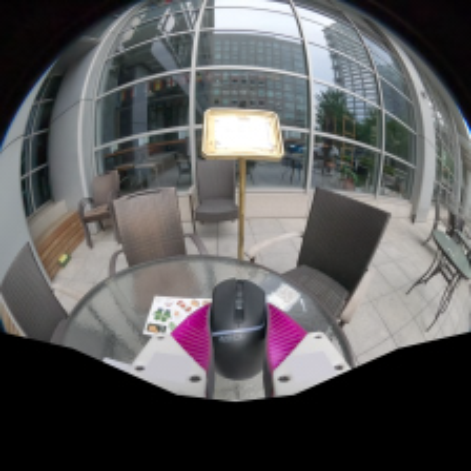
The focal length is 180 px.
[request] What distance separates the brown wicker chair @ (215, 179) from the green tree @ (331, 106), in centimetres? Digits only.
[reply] 234.8
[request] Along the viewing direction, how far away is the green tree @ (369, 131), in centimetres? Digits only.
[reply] 230.7
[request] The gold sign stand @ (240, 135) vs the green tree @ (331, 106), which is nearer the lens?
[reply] gold sign stand
